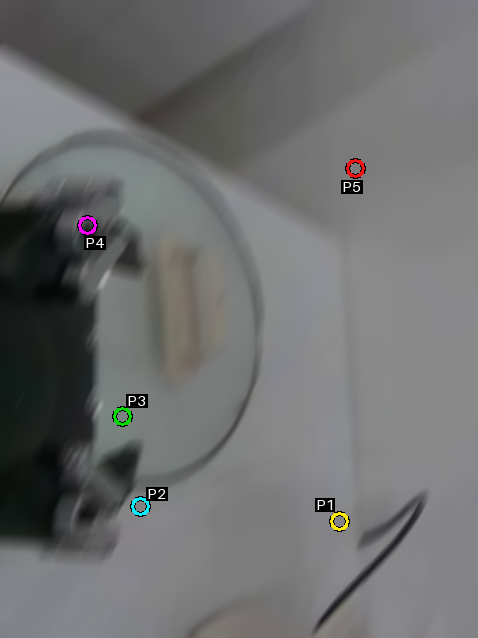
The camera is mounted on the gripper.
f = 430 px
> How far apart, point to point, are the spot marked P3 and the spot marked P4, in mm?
Around 197 mm, point to point.
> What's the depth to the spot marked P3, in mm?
320 mm, roughly.
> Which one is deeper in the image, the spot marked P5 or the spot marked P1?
The spot marked P5 is further away.
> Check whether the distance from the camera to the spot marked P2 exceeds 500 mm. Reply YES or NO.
NO.
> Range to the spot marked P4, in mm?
Its depth is about 158 mm.
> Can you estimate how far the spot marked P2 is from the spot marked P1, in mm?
I get 357 mm.
